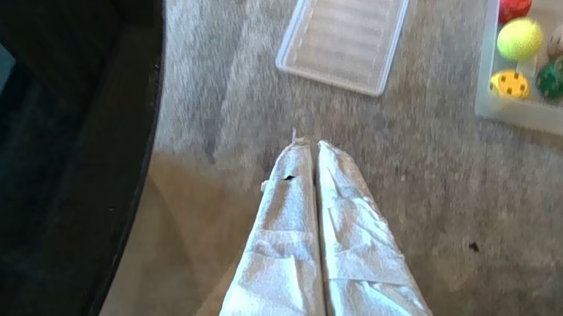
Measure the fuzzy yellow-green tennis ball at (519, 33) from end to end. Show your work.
Actual size ≈ 6.7 cm
Opposite edges: (519, 18), (519, 60)
Apparent size = 60 - 18 = 42 px
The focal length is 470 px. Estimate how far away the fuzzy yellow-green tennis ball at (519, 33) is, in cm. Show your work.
Depth = focal length * actual size / apparent size = 470 * 6.7 / 42 = 75.0 cm
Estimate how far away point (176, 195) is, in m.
0.724
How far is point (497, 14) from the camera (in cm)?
78.8
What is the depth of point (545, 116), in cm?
72.3
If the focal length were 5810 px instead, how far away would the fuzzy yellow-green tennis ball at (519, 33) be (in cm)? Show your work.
Depth = focal length * actual size / apparent size = 5810 * 6.7 / 42 = 926.8 cm
